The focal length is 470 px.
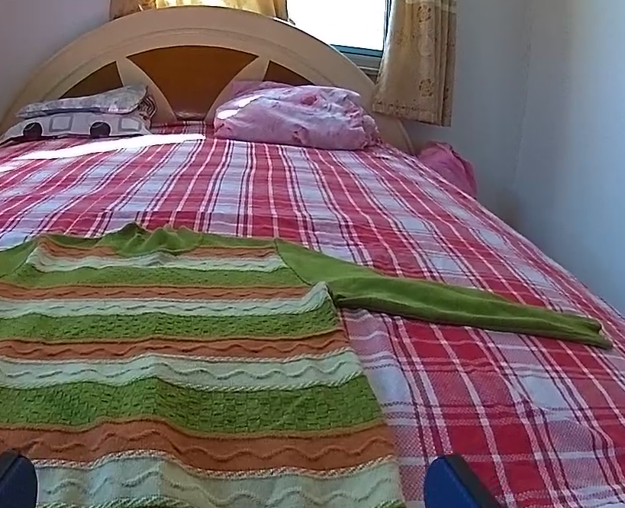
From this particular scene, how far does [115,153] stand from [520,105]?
1916mm

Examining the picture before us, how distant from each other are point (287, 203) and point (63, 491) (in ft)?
2.311

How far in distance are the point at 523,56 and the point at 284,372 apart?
90.43 inches

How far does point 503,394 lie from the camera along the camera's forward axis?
38.0 cm

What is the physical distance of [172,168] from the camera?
1.099 m

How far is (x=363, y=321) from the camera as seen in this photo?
47.8cm

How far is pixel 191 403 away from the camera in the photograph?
31.8cm

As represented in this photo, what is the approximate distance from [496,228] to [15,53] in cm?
210.5

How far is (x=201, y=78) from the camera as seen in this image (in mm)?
1884

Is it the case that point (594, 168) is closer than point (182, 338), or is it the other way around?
point (182, 338)

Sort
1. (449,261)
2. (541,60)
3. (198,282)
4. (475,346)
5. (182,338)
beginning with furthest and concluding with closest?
(541,60) > (449,261) > (198,282) > (475,346) > (182,338)

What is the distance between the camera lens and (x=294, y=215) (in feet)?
2.575

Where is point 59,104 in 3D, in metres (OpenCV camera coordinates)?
(-0.948, -0.619, 1.563)

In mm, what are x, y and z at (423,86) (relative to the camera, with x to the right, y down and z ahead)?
(503, -731, 1917)

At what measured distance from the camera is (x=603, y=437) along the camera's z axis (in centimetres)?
33.6

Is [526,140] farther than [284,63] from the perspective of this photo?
Yes

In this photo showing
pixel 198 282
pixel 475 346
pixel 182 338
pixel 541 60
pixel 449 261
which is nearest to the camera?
pixel 182 338

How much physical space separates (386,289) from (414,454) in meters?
0.252

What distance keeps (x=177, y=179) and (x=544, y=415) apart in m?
0.860

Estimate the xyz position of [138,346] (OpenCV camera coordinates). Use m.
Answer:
(-0.146, 0.077, 0.369)

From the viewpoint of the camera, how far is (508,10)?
6.413 ft

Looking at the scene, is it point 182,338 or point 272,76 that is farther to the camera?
point 272,76

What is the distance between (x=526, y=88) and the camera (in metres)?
2.103
